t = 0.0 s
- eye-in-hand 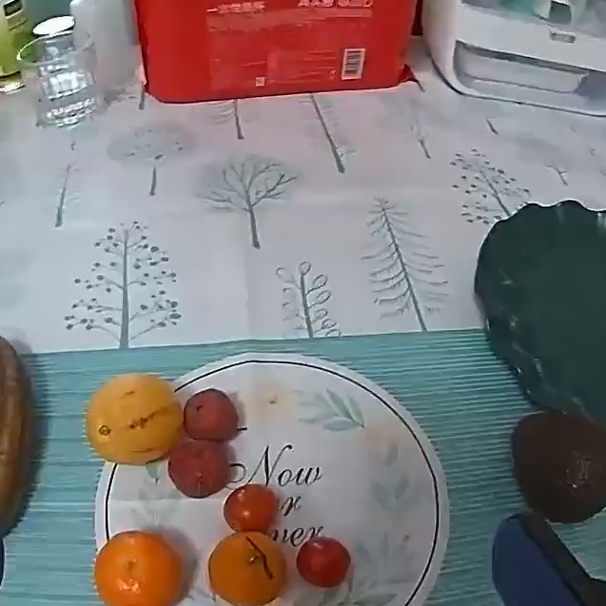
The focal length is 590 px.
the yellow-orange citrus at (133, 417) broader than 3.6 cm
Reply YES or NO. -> YES
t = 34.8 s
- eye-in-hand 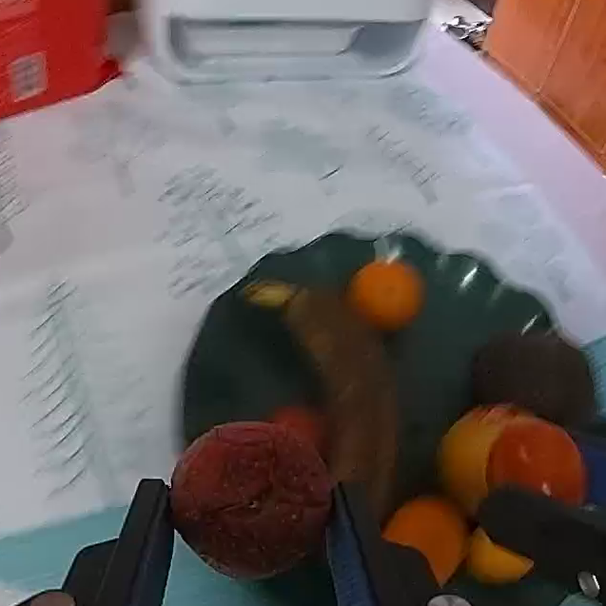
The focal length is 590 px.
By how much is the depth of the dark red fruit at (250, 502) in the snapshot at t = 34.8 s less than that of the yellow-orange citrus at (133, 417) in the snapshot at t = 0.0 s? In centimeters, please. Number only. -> 20
